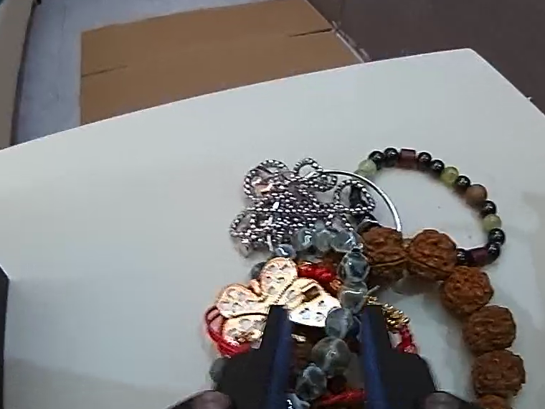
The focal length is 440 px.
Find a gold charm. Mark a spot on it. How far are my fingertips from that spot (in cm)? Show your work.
Where the fingertips would meet: pixel (321, 319), depth ≈ 13.1 cm
Gold charm: pixel (244, 306), depth ≈ 12.8 cm
Forward = object depth - fingertip depth = 12.8 - 13.1 = -0.3 cm
Right of the fingertips ≈ -2.3 cm
Down from the fingertips ≈ -0.5 cm
Straight-line distance = √(forward² + right² + down²) = √((-0.3)² + (-2.3)² + (-0.5)²) = 2.4 cm
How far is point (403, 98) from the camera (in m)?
0.226
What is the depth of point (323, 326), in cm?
12.0
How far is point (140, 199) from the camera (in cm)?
16.7
